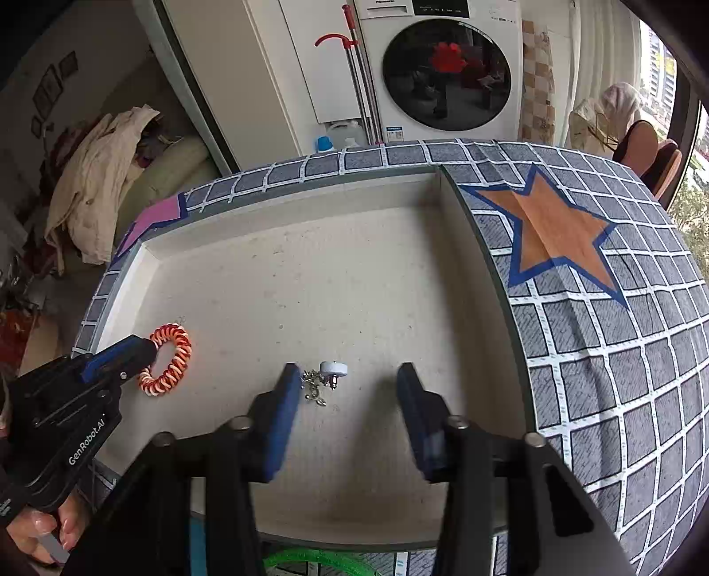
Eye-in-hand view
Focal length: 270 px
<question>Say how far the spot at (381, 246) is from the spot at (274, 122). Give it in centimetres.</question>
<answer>82.0</answer>
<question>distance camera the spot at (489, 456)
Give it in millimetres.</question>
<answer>59</answer>
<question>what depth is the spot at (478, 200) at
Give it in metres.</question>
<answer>0.189</answer>
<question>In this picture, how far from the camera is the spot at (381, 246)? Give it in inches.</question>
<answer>7.1</answer>
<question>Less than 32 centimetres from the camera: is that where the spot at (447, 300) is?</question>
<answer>yes</answer>
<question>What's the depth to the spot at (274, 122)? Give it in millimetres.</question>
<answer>727</answer>
